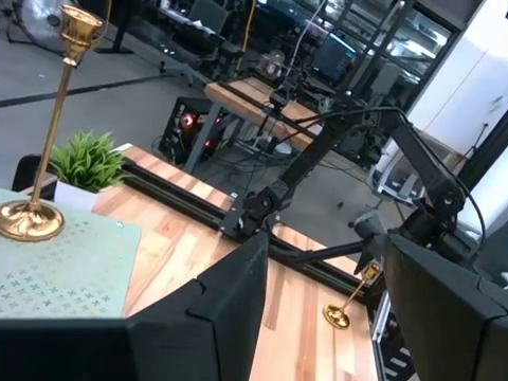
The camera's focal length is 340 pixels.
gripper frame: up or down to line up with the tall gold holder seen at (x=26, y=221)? The gripper should go down.
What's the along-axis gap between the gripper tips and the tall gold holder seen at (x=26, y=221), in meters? 0.243 m or so.
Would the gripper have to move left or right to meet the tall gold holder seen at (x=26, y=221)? Looks like left.
